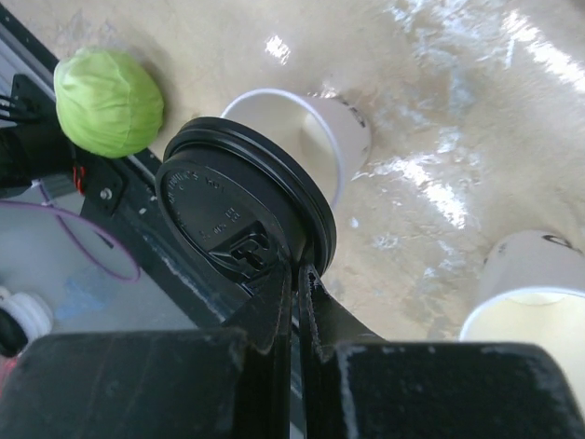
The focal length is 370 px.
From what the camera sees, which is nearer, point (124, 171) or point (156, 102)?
point (156, 102)

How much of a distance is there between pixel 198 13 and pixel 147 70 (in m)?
0.09

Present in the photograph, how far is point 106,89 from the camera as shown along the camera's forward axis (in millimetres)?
313

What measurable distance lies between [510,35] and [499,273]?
152 mm

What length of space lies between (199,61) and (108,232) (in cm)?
26.9

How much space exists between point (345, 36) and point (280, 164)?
0.636 feet

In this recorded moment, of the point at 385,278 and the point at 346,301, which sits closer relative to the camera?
the point at 385,278

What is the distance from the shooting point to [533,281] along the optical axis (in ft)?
0.58

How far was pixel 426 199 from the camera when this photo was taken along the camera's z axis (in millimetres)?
292

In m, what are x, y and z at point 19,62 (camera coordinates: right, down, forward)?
(-0.339, -0.194, 0.459)

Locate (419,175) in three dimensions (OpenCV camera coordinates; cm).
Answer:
(10.1, -3.5, 28.8)

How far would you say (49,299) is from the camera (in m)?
0.61

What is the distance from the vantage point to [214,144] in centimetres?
13.9

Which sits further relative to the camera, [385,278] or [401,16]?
[385,278]

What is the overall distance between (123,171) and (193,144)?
1.105 ft

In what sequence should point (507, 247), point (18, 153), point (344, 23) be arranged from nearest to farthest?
1. point (507, 247)
2. point (344, 23)
3. point (18, 153)

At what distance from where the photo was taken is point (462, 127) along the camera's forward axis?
26.2 cm

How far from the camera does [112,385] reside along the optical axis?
0.100ft

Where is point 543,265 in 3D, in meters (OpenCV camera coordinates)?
(0.139, 0.025, 0.197)

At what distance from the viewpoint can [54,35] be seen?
0.42m

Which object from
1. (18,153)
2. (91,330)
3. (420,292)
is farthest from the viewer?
(91,330)

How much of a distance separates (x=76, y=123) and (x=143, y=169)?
10.9 centimetres

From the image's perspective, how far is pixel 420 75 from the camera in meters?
0.26
